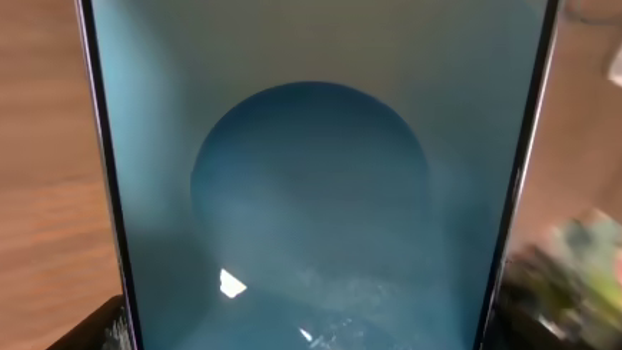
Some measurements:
Check whether the distance from the camera to the spot at pixel <63, 167> exceeds 300 millimetres. True or false? false
Please determine how far apart the spot at pixel <89, 260> and the spot at pixel <17, 36> are. Use millimeters. Digits only. 112
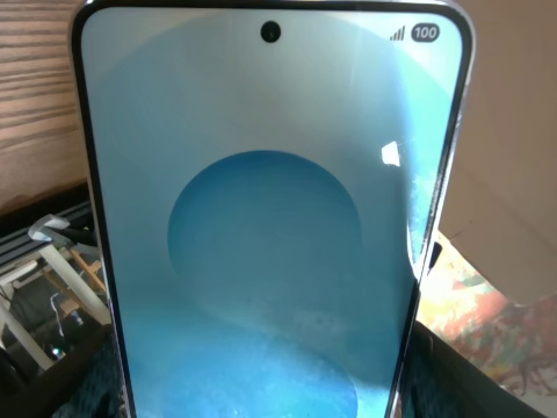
Check whether the distance from the camera to the spot at pixel <281, 74> exceeds 100 millimetres. True or false? false
Please determine how far apart the spot at pixel <353, 394> and the spot at pixel <216, 92> are. Use millimeters. Digits only. 78
